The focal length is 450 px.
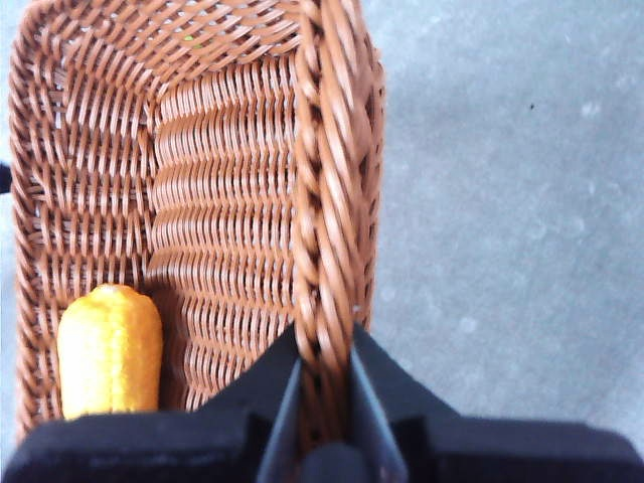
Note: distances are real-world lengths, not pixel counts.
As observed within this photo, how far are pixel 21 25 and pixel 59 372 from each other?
169mm

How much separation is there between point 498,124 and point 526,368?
0.607 ft

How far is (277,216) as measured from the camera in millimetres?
196

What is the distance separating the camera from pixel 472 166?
13.95 inches

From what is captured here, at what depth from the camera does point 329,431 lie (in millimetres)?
107

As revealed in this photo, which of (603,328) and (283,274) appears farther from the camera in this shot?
(603,328)

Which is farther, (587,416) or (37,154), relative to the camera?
(587,416)

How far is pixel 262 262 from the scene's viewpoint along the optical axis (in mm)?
197

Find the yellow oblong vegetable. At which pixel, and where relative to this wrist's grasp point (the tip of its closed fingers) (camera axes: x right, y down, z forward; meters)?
(109, 348), offset (-0.100, 0.023, 0.073)

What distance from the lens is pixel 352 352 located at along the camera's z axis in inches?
4.24

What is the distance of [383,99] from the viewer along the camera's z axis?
15.0 cm

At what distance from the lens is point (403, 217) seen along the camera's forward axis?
36.1 cm

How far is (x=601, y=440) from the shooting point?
0.057 metres

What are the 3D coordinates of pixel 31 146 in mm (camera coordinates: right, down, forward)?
(-148, -47, 226)

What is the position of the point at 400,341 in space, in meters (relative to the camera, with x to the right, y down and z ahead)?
(0.052, 0.075, 0.334)

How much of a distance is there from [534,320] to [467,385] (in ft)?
0.209

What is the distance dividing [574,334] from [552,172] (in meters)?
0.117

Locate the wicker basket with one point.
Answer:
(202, 202)

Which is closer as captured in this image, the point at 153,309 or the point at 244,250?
the point at 244,250
